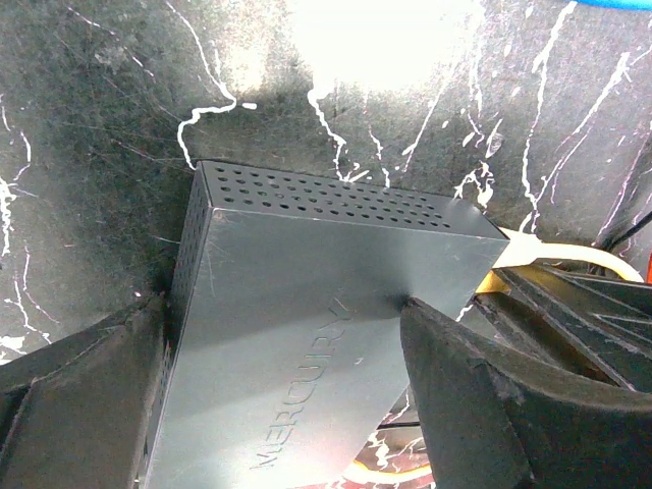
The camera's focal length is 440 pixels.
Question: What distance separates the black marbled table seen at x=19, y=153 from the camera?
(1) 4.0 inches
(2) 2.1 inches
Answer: (1) 4.0 inches

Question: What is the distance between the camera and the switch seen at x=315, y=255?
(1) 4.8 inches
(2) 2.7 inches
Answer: (1) 4.8 inches

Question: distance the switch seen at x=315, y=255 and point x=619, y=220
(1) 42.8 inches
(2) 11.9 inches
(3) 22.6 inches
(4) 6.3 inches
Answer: (4) 6.3 inches

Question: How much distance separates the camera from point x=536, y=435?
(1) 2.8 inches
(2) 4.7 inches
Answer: (1) 2.8 inches

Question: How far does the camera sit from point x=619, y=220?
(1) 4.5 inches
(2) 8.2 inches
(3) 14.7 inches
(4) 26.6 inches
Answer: (2) 8.2 inches

